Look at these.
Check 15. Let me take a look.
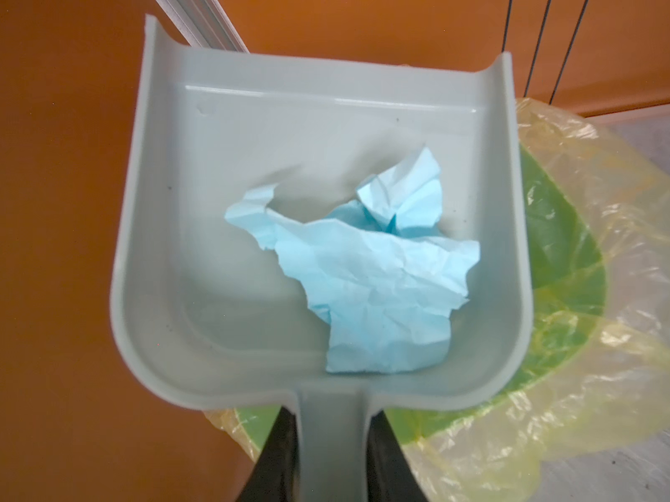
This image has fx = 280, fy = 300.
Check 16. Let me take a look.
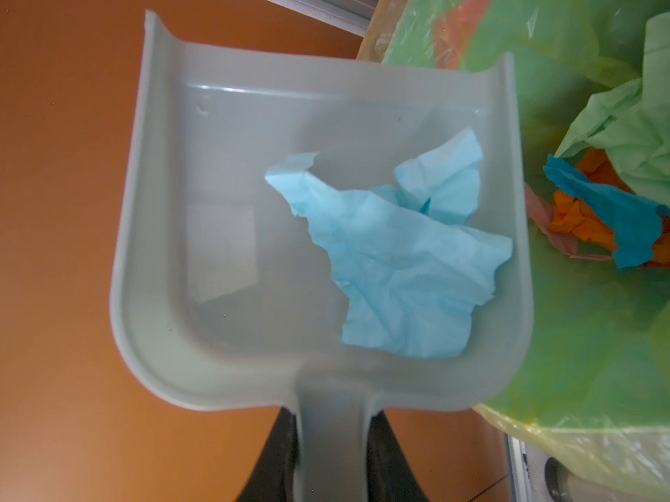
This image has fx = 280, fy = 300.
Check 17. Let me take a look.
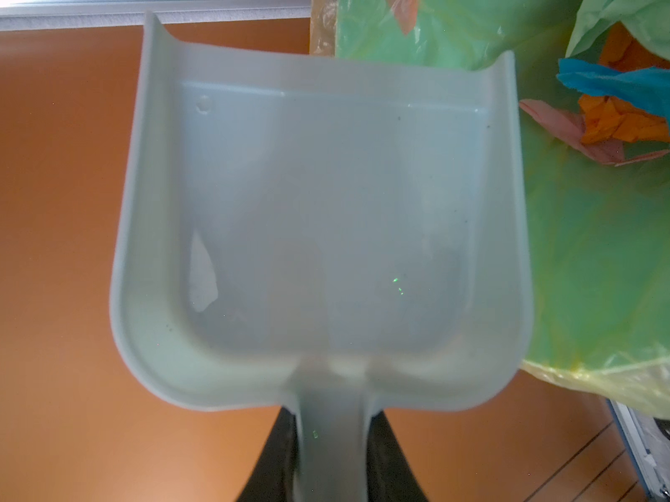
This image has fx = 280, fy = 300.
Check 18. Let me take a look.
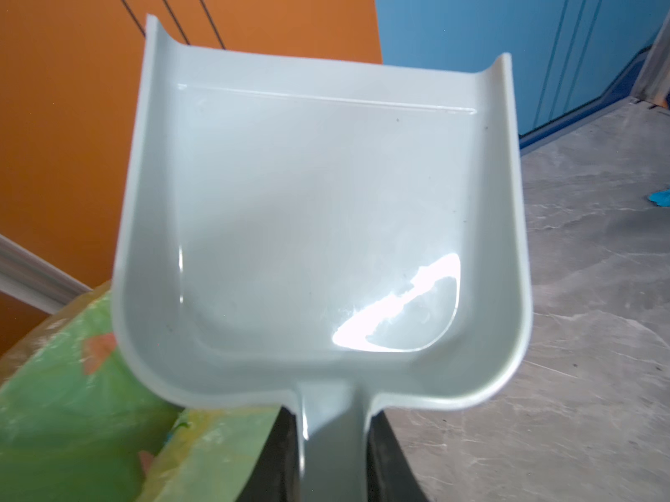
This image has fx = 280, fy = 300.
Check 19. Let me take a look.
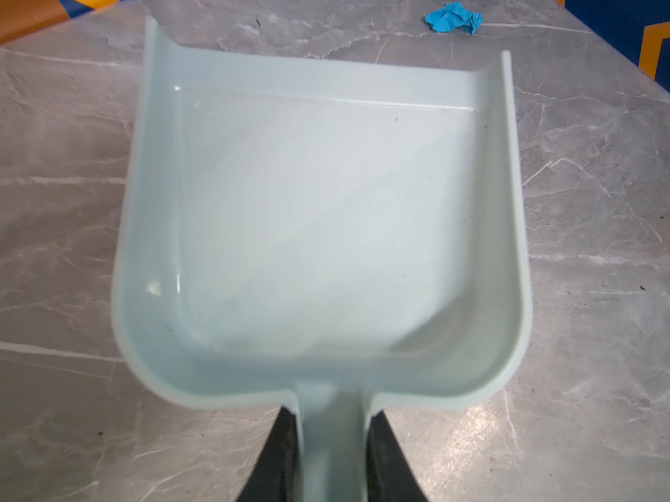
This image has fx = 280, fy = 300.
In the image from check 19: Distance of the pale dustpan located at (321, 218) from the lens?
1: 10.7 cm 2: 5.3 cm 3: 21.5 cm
1
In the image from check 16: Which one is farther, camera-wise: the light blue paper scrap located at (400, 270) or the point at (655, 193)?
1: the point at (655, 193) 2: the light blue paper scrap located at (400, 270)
1
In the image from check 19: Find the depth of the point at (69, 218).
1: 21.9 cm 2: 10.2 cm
1
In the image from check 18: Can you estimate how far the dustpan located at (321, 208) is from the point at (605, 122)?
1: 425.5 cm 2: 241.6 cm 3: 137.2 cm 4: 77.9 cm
4
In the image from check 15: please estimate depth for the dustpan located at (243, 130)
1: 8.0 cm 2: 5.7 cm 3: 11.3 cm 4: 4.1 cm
3
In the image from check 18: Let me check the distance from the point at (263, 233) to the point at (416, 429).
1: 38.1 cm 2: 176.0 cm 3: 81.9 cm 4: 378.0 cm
1
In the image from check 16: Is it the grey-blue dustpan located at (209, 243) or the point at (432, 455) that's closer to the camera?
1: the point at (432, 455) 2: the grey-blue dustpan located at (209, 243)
2
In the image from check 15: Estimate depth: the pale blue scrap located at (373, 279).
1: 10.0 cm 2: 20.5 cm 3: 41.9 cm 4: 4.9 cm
1
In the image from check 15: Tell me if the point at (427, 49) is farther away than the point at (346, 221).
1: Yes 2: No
1
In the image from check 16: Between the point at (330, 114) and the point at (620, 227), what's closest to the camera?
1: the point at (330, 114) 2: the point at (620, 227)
1
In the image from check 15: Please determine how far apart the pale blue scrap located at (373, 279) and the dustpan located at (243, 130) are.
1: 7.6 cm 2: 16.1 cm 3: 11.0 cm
1
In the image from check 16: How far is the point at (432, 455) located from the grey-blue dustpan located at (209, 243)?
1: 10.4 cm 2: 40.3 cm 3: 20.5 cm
2
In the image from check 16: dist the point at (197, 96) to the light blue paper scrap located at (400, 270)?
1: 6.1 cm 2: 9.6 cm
2
